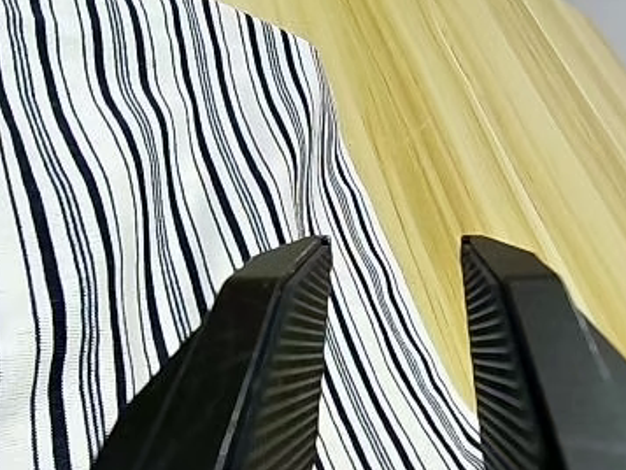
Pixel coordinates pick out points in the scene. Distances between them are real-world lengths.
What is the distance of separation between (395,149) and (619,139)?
0.383 meters

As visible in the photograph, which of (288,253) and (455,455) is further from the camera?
(455,455)

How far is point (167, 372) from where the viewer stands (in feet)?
0.219

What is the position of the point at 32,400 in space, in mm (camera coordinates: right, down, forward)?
(-68, 41, 148)

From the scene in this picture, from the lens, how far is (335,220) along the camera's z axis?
0.242m

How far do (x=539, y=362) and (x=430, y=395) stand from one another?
16.1 centimetres

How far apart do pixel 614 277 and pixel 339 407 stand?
0.270 meters

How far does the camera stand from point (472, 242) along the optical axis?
8.9cm

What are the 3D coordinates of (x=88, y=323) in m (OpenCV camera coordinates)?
(-0.062, 0.025, 0.164)

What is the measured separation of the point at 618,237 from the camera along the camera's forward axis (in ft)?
1.315

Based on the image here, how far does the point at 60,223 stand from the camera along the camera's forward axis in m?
0.177

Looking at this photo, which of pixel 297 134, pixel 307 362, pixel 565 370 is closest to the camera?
pixel 565 370

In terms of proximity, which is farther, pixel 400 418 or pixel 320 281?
pixel 400 418

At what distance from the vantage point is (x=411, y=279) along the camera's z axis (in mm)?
248

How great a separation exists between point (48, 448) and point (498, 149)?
0.329 metres

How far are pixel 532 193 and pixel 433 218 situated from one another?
0.403 feet

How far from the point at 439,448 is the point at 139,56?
197 millimetres

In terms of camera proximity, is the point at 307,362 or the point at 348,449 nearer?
the point at 307,362

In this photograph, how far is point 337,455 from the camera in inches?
7.04

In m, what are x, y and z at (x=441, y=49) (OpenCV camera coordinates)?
(0.103, -0.151, 0.418)

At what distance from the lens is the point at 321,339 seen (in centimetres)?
9.2

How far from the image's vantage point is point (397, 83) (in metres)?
0.350

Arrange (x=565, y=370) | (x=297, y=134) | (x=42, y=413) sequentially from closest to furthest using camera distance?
(x=565, y=370), (x=42, y=413), (x=297, y=134)
